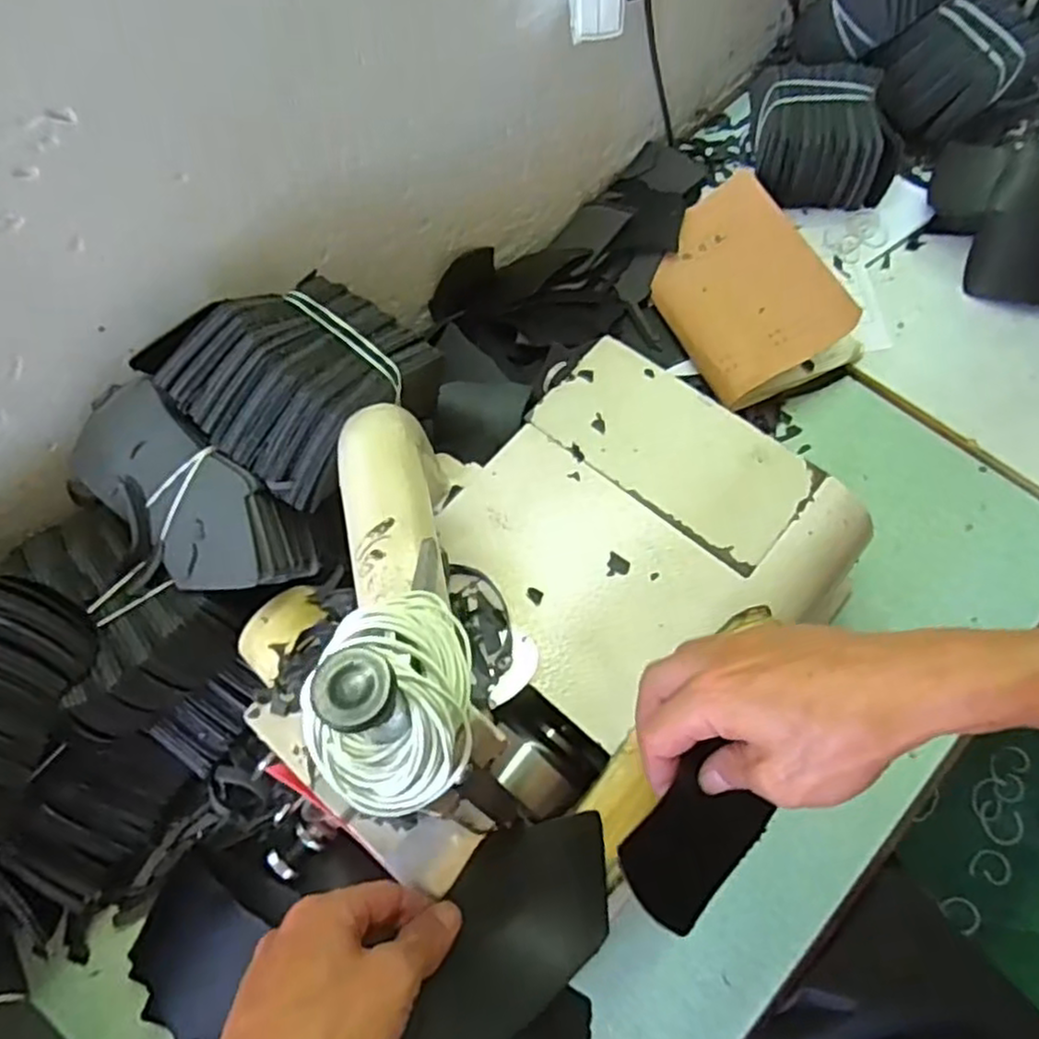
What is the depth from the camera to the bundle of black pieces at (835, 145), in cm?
72.2
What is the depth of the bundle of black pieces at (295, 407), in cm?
44.0
